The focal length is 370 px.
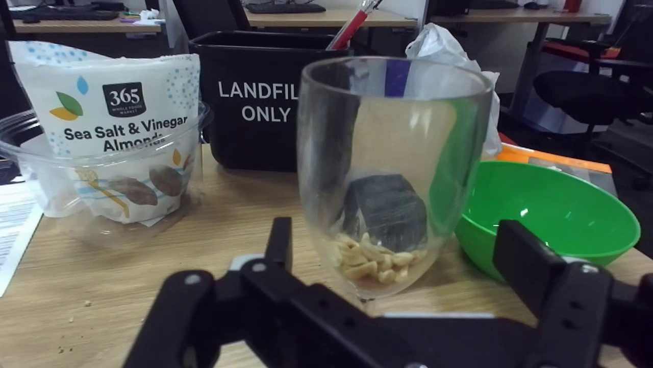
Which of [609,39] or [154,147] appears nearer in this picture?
[154,147]

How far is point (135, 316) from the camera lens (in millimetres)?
301

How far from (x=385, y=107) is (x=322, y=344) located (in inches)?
3.01

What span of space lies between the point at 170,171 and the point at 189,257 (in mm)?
95

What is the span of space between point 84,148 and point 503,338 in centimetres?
36.9

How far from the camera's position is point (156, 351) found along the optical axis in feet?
0.264

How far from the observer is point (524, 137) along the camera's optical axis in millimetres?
2761

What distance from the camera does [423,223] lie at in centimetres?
15.4

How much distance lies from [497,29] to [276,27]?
7.147 feet

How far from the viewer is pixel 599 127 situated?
294.4 centimetres

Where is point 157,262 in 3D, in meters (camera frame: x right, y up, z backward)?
(-0.161, -0.073, -0.356)

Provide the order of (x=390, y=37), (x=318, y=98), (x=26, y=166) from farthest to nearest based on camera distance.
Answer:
1. (x=390, y=37)
2. (x=26, y=166)
3. (x=318, y=98)

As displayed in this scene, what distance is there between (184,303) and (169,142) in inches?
12.64

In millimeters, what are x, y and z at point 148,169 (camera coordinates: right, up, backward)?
(-178, 16, -373)

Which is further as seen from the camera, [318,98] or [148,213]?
[148,213]

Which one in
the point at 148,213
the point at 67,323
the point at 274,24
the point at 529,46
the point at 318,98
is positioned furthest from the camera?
the point at 529,46

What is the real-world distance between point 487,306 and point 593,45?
10.342 feet

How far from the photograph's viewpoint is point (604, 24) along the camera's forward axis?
2803 millimetres

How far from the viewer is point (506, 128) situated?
114.57 inches

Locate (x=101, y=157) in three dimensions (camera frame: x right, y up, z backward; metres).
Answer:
(-0.206, 0.026, -0.342)

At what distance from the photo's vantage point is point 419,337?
8.3 centimetres

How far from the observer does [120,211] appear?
37.9 centimetres

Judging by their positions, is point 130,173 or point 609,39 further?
point 609,39
